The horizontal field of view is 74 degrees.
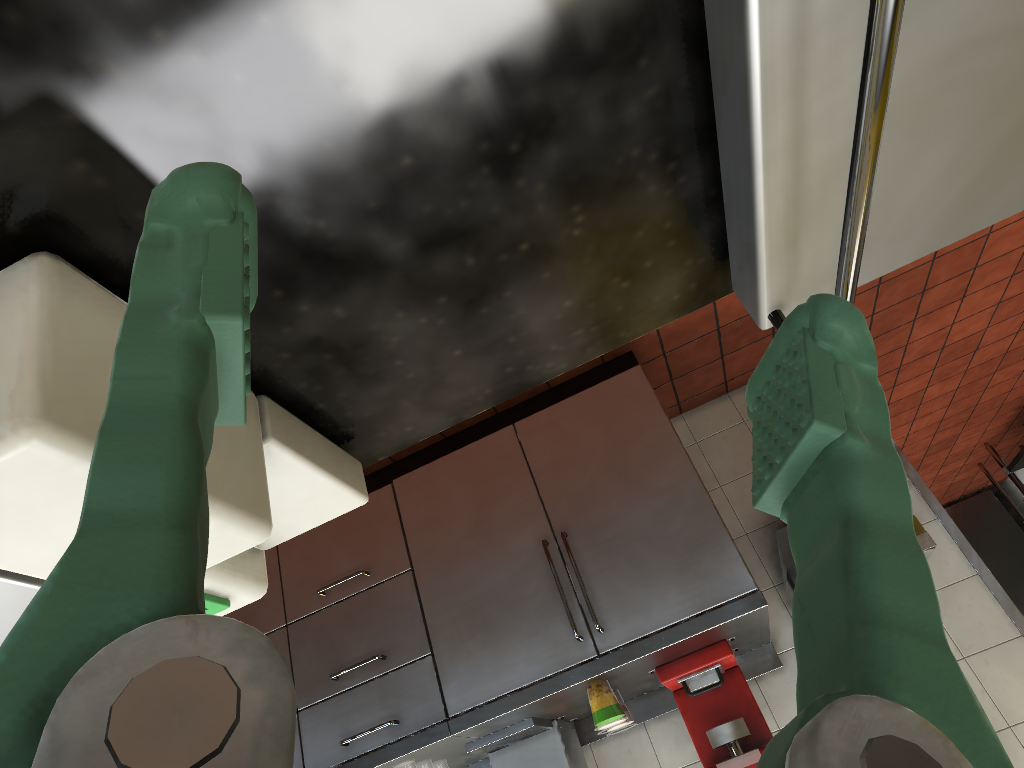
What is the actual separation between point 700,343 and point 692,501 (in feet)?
2.244

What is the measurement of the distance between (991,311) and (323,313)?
3281 mm

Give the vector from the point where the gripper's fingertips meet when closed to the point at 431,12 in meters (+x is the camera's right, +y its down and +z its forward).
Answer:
(-0.038, -0.145, 0.163)

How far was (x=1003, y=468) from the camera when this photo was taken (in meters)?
4.365

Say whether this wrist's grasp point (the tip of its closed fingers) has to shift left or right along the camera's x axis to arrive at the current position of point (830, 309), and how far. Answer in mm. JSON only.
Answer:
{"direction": "right", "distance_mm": 56}

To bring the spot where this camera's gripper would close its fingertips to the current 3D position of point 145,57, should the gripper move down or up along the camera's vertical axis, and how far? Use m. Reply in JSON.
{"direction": "up", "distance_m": 0.116}

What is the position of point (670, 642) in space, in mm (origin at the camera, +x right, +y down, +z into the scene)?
(406, 661, 1734)

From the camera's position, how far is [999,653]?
2058 millimetres

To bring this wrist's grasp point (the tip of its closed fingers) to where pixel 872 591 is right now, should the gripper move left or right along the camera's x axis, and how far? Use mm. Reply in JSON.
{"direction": "right", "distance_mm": 42}

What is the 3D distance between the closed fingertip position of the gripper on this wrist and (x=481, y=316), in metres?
0.339

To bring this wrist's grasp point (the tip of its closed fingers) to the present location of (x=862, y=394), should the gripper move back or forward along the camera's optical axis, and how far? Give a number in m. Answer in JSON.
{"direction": "back", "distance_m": 0.019}

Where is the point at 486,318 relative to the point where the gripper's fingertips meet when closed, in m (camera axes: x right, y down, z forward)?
(-0.020, -0.028, 0.340)

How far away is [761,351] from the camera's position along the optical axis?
2.540 metres

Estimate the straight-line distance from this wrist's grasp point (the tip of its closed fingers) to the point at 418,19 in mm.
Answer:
221

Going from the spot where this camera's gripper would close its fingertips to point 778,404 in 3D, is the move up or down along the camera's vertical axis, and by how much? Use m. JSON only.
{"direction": "down", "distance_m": 0.022}

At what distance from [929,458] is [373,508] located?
12.514 feet

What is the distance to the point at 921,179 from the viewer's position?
401 millimetres

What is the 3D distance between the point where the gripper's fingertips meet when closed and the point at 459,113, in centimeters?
24.0

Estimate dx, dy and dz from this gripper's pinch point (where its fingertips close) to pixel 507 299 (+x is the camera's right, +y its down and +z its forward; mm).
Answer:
(-6, -40, 331)

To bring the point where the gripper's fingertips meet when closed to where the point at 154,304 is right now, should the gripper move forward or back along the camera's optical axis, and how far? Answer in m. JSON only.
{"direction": "back", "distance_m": 0.041}
